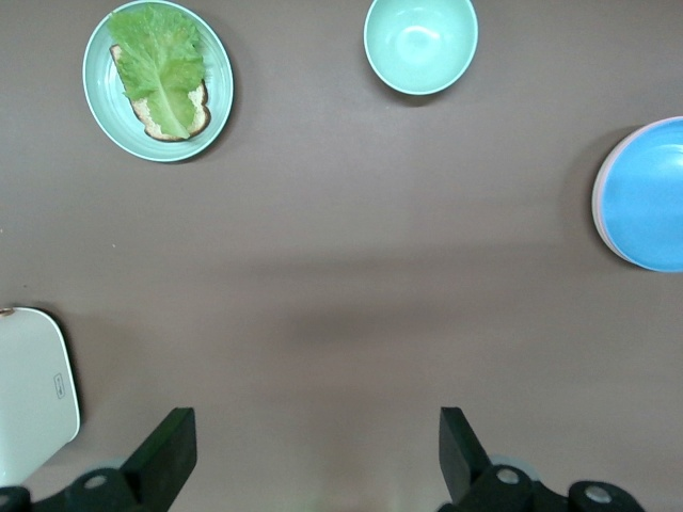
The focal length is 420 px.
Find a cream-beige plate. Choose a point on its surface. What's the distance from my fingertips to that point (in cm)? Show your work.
Where the fingertips would meet: at (318, 416), depth: about 16.4 cm
Cream-beige plate: at (598, 203), depth: about 55.3 cm
Forward = object depth - fingertip depth = 55.3 - 16.4 = 38.9 cm
Right of the fingertips: about 35.2 cm
Down from the fingertips: about -14.0 cm
Total distance = sqrt(forward^2 + right^2 + down^2) = sqrt(38.9^2 + 35.2^2 + (-14.0)^2) = 54.3 cm
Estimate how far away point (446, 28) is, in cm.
51.2
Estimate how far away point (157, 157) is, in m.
0.564
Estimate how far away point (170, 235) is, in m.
0.605
